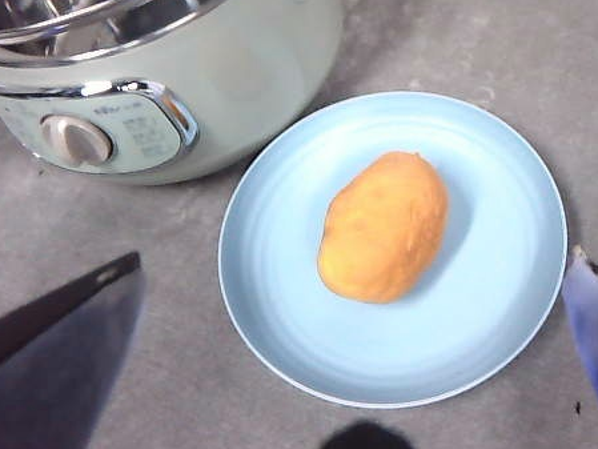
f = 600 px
- To push the plate seen at (413, 351) off the farther of the photo's left and right edges, which side of it do I poke, left or right?
- right
- Within the frame, could more equal-width items be lined up side by side to the left of the plate seen at (413, 351) than to its right?
- yes
